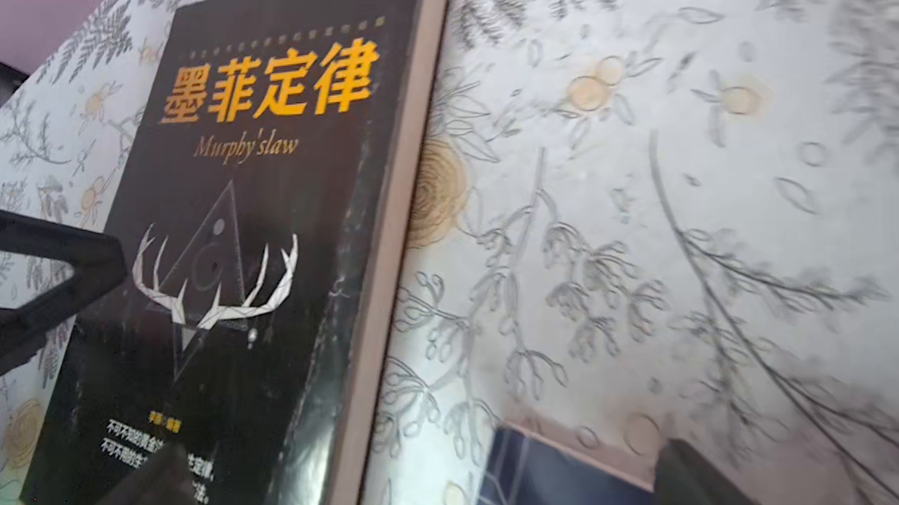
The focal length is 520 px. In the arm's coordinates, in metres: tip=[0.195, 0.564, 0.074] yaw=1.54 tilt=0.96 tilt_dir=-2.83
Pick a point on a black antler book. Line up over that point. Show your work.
Black antler book: at (228, 356)
Going straight down, the gripper lands at: (501, 459)
Gap right in the image ≈ -0.091 m
Gap up in the image ≈ 0.028 m
Image right, in the arm's axes = (cos(yaw), sin(yaw)) = (cos(1.54), sin(1.54)) = (0.031, 1.000)
Image up, in the arm's axes = (-sin(yaw), cos(yaw)) = (-1.000, 0.031)
Move = gap right × image right + gap up × image up = -0.091 × (0.031, 1.000) + 0.028 × (-1.000, 0.031) = (-0.031, -0.090) m
Goal = tip + move = (0.195, 0.564) + (-0.031, -0.090) = (0.164, 0.474) m
Distance to move = √((-0.031)² + (-0.090)²) = 0.095 m
Lined up before moving (within 0.02 m)? 0.095 ≥ 0.02, so no
